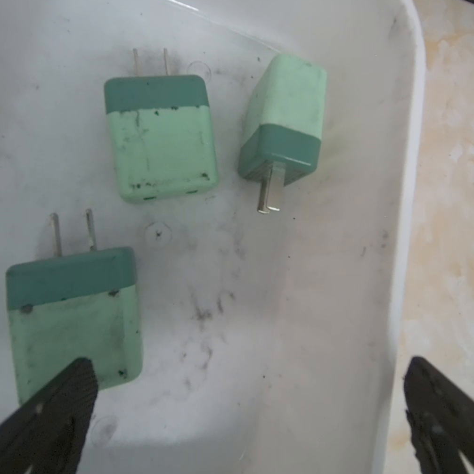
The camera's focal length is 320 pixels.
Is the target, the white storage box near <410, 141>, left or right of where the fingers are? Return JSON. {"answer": "right"}
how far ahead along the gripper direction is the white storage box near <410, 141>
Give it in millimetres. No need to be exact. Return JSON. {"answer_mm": 47}
